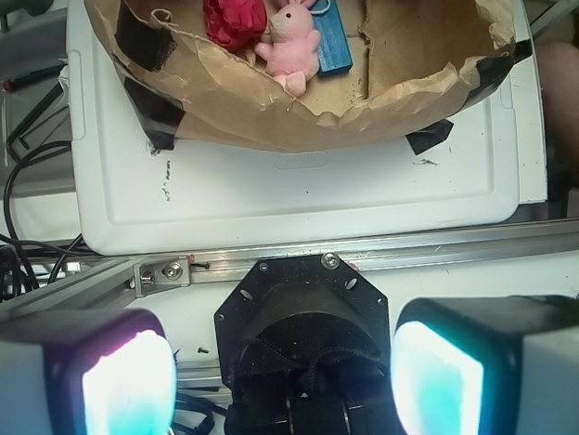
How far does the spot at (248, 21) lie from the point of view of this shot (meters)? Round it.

approximately 0.23 metres

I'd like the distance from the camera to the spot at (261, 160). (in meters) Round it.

approximately 0.29 metres

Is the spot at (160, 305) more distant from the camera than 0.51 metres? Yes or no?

no

